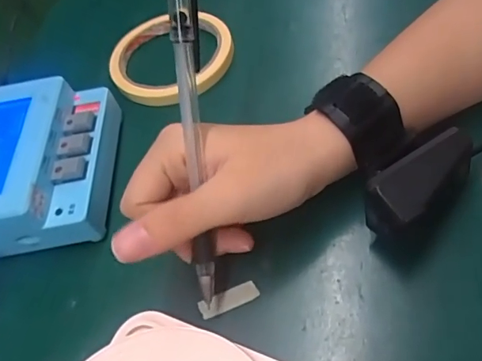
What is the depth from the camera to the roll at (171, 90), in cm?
35.4
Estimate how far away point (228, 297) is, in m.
0.239
